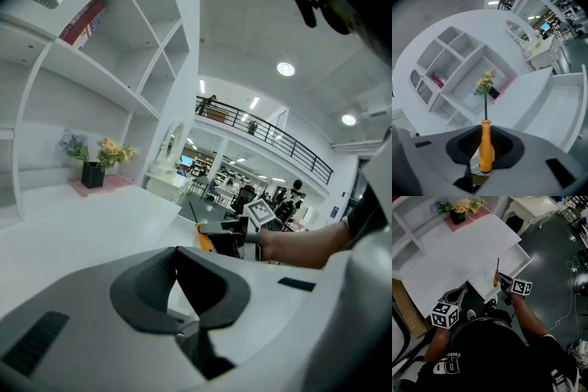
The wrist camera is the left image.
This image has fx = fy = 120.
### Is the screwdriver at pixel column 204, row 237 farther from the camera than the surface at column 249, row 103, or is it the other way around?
the surface at column 249, row 103

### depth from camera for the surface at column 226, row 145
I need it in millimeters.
3976 mm

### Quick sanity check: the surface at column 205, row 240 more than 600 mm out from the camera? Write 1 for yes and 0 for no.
0

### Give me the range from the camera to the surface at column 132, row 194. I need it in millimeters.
637 mm

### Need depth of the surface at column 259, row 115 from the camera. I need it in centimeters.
493.1 cm

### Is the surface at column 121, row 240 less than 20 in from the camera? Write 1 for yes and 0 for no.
1

